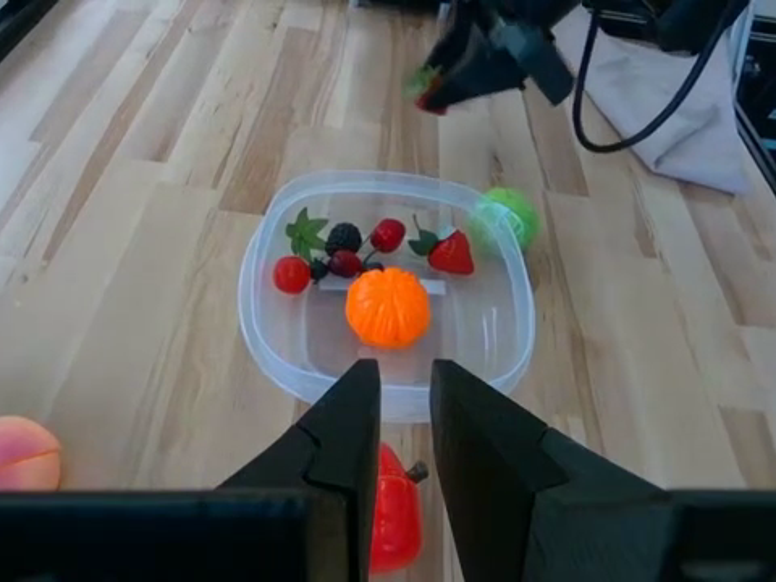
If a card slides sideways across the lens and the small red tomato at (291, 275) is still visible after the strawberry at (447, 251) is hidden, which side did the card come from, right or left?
Right.
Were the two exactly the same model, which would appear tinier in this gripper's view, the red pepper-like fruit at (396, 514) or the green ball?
The green ball.
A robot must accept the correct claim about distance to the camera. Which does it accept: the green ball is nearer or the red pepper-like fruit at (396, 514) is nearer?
The red pepper-like fruit is nearer.
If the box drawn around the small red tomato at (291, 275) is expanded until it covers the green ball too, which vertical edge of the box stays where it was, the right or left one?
Left.
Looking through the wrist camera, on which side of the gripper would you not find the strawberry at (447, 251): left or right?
Left.
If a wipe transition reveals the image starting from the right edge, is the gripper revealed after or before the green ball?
After.
